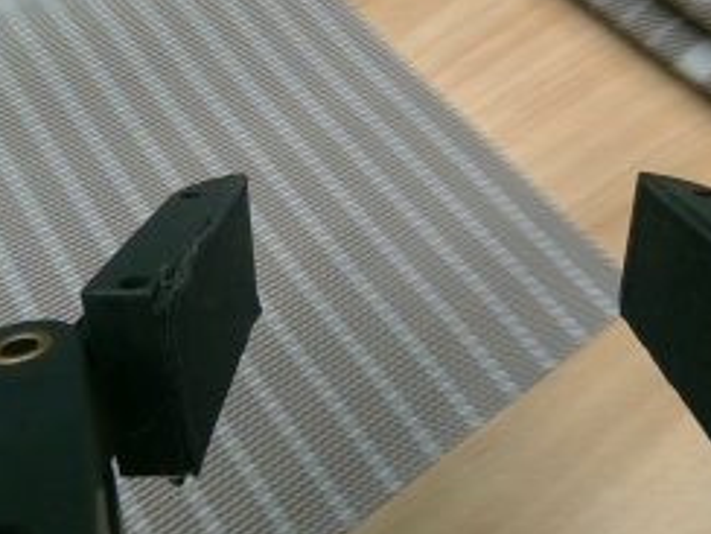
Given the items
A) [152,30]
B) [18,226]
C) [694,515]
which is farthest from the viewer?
[152,30]

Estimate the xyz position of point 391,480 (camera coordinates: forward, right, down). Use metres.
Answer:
(0.156, 0.009, 0.052)

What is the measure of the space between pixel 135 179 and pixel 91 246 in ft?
0.08

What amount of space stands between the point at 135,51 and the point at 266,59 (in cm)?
4.7

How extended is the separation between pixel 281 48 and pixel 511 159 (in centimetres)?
9.3

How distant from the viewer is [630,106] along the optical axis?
0.705ft

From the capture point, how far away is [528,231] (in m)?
0.19

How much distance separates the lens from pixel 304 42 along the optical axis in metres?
0.23

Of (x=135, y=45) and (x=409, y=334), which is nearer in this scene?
(x=409, y=334)

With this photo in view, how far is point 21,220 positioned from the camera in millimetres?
194

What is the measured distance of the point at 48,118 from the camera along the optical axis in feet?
0.70

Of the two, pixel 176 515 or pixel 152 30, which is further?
pixel 152 30

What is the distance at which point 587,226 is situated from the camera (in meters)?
0.19

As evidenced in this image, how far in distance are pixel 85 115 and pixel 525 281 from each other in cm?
15.2

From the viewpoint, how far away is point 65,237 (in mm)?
191

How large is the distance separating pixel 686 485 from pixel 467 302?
0.238 feet

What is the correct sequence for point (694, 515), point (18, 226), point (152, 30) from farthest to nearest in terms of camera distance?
point (152, 30) > point (18, 226) > point (694, 515)

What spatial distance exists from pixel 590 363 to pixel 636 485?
0.108 ft

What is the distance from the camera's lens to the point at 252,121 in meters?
0.21

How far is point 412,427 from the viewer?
0.16 meters

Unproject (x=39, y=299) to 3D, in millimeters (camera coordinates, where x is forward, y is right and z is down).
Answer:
(181, -87, 9)

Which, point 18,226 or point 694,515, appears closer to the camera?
point 694,515

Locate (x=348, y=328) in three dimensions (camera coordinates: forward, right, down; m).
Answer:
(0.176, -0.002, 0.017)
